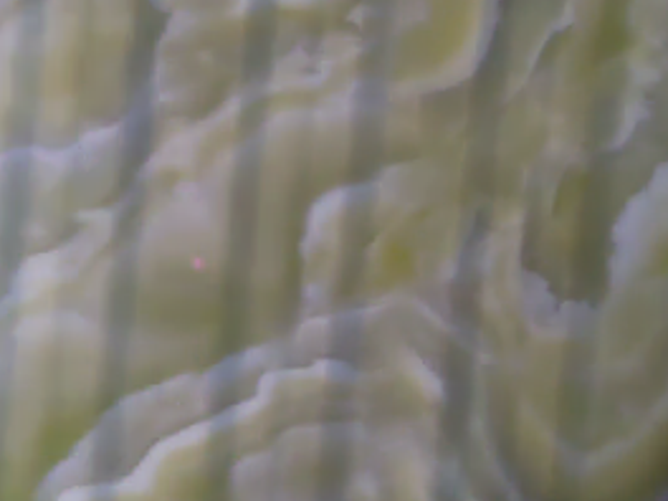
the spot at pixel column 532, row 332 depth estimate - 36.4 centimeters.
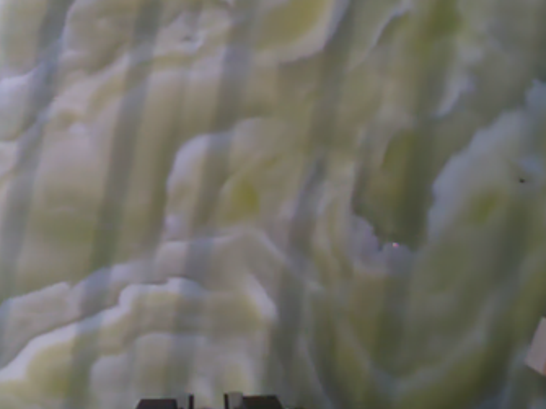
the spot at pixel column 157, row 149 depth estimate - 28.7 centimeters.
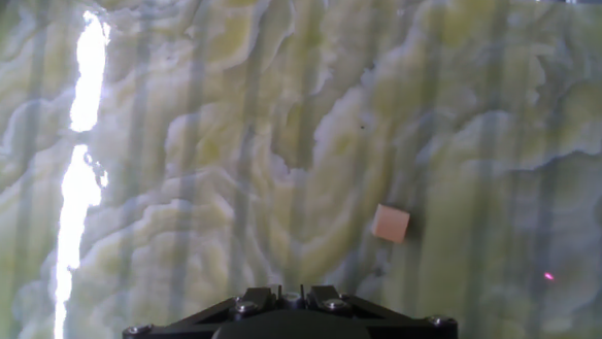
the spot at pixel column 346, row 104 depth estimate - 29.9 centimeters.
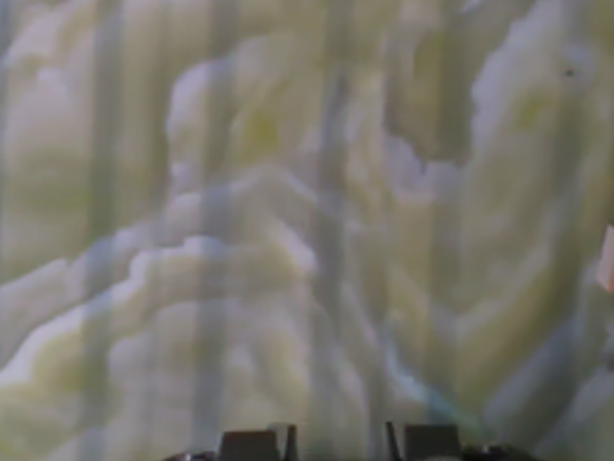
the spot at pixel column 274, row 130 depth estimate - 35.8 centimeters.
